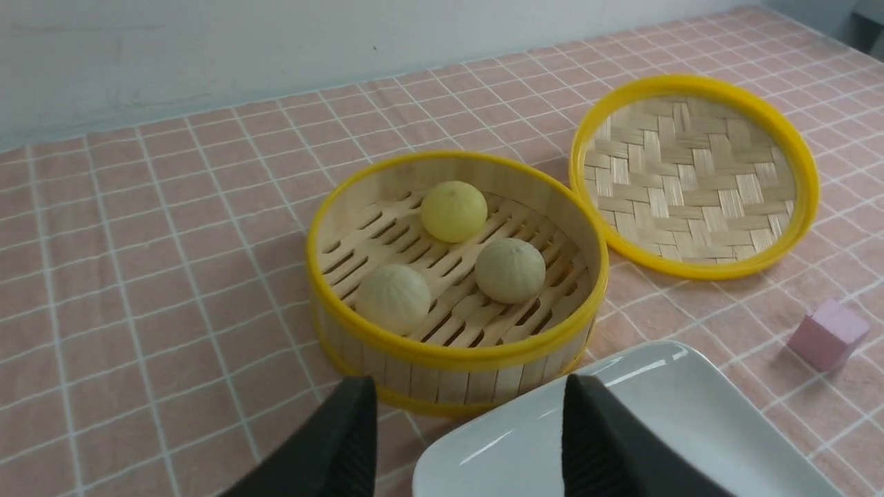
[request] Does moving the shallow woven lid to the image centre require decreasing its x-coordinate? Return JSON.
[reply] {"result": "yes"}
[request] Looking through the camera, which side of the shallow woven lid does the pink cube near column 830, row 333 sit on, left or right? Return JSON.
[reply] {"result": "right"}
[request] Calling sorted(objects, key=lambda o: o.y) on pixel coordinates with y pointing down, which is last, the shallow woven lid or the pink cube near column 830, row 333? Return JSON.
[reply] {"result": "the pink cube"}
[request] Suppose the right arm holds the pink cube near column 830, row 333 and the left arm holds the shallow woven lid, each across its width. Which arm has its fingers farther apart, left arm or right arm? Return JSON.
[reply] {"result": "left arm"}
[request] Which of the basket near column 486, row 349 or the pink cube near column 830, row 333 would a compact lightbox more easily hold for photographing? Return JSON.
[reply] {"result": "the pink cube"}
